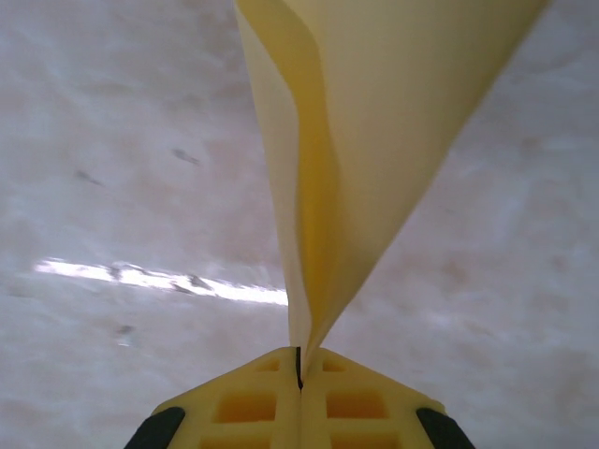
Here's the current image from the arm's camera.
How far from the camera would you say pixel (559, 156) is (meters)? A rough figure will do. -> 0.21 m
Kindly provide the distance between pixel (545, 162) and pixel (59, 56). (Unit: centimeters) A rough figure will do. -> 27 cm
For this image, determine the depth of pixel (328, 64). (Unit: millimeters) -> 189 mm
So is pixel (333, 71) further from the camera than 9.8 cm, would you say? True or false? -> true
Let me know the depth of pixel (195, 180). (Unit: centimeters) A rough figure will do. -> 20 cm
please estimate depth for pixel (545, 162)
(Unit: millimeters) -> 210 mm
